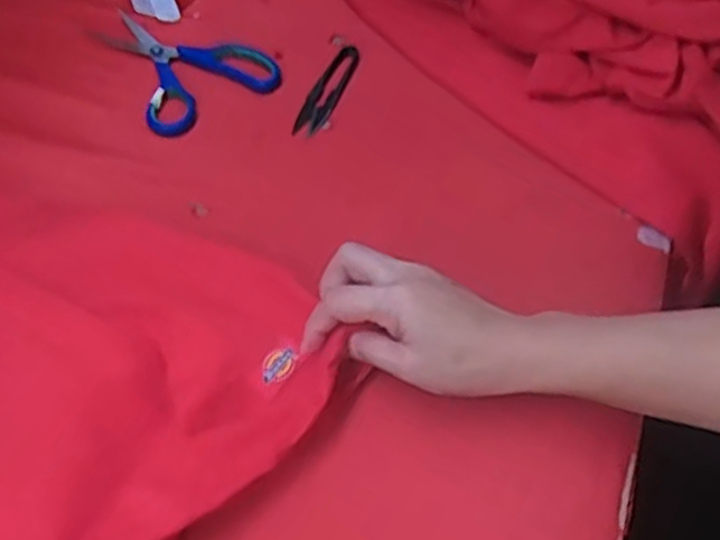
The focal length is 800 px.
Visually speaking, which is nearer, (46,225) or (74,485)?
(74,485)

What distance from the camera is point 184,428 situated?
44.5cm

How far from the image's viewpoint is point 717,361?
0.389 m

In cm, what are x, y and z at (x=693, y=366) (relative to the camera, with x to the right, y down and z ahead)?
(16.2, 4.7, 39.3)

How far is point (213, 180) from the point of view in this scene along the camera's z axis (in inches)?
22.95

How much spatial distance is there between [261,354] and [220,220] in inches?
4.71

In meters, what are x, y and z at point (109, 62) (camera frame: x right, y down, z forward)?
(-0.210, -0.174, 0.667)

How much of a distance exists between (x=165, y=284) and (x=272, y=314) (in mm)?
73

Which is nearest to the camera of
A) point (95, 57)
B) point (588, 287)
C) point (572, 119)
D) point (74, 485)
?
point (74, 485)

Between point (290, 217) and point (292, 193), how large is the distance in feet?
0.084

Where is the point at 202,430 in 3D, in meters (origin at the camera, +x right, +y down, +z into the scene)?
(-0.088, 0.089, 0.444)

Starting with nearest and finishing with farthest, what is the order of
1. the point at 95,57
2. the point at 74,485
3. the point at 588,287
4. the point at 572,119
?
the point at 74,485
the point at 588,287
the point at 572,119
the point at 95,57

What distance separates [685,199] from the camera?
0.555 m

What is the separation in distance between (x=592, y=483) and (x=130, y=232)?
1.086 ft

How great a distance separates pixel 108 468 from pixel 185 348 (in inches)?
3.26

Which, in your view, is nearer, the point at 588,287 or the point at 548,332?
the point at 548,332

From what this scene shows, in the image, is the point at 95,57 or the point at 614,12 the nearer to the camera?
the point at 614,12

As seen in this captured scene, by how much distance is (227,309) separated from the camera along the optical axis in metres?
0.492

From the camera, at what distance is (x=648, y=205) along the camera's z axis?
21.92 inches

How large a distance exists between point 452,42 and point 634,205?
8.01 inches

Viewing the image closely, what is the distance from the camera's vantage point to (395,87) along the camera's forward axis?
64.1 cm

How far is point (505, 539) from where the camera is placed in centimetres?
44.5

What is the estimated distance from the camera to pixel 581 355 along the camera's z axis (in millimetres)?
422
